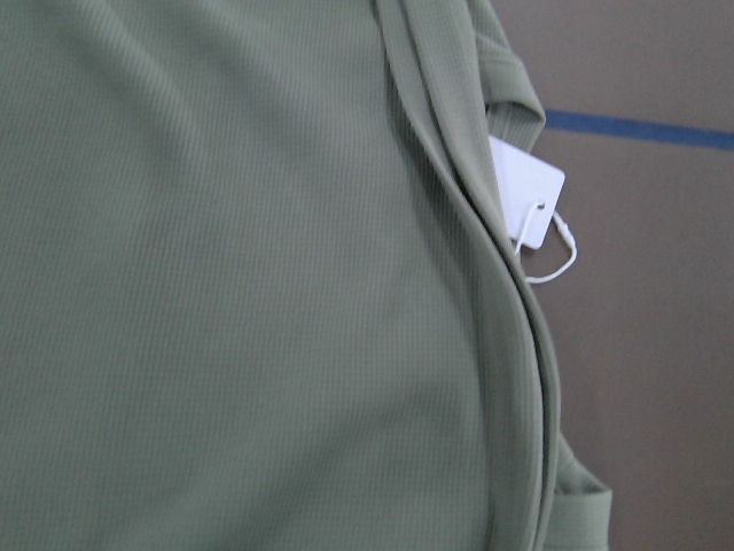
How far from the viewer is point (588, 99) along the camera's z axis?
25.4 cm

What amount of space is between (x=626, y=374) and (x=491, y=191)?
9.7cm

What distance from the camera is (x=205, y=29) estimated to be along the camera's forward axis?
0.734 feet

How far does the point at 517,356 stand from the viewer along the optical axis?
0.694ft

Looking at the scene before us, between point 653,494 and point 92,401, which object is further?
point 653,494

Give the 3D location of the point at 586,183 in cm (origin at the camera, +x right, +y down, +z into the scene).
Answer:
(10.0, -4.1, 24.3)

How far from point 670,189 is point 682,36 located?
8.9 centimetres

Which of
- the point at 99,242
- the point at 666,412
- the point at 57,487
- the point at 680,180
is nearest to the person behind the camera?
the point at 57,487

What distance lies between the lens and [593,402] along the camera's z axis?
0.718 ft

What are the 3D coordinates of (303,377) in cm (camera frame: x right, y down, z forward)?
(-2.4, 3.9, 19.8)

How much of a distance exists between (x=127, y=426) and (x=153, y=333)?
0.107ft

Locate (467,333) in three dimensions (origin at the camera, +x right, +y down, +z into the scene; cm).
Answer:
(3.9, 2.4, 21.1)

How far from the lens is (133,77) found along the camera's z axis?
210 mm

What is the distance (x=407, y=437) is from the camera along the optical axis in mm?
199

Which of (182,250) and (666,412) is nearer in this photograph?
(182,250)

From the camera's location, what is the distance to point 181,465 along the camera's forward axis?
0.598ft

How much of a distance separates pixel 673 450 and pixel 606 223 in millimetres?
100

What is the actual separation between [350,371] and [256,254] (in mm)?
58

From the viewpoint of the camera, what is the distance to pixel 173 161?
0.669 ft

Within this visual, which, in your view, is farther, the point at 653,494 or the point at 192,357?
the point at 653,494

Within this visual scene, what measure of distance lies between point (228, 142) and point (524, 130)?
0.129 m

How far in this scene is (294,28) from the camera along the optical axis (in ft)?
0.768

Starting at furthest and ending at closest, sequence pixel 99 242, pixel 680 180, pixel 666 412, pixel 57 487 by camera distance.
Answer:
pixel 680 180
pixel 666 412
pixel 99 242
pixel 57 487
